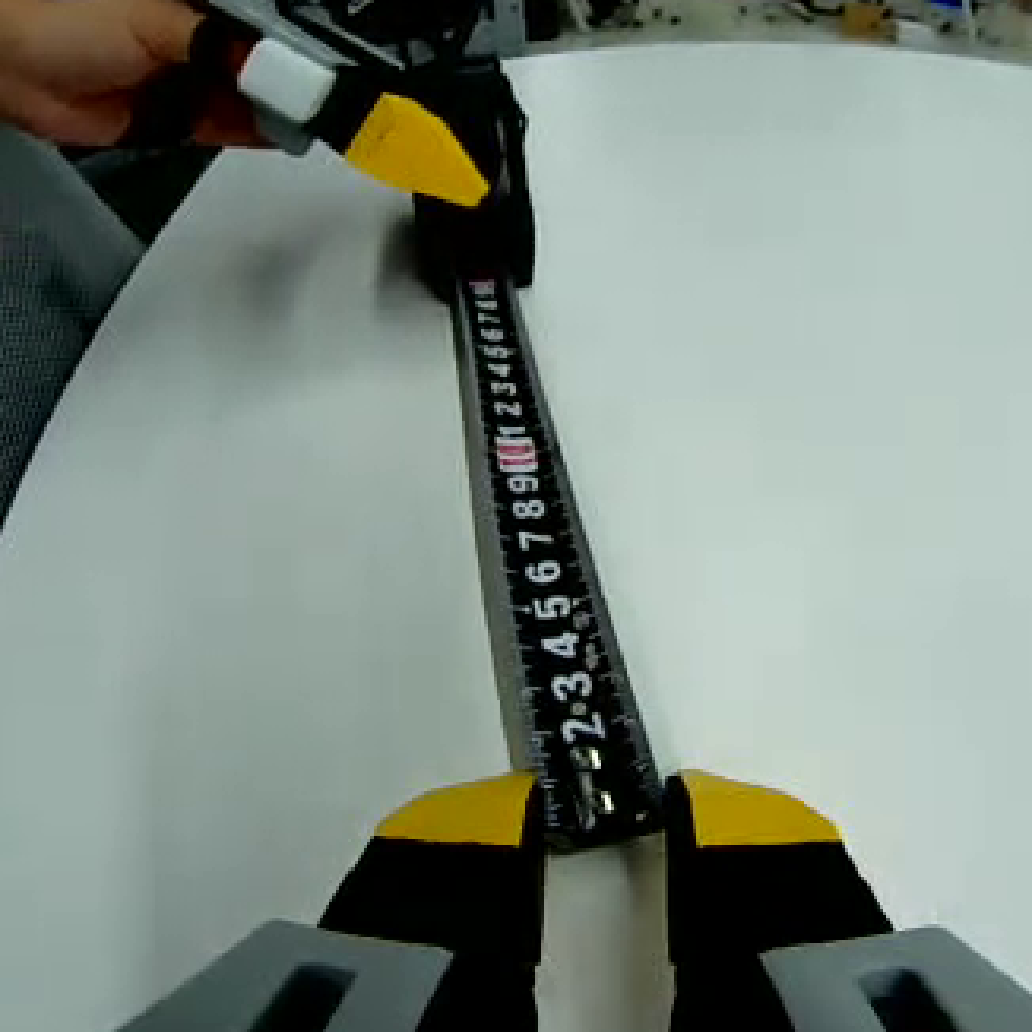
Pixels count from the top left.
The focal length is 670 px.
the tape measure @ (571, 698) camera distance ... 12.6 centimeters
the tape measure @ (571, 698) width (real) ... 2.5 centimeters
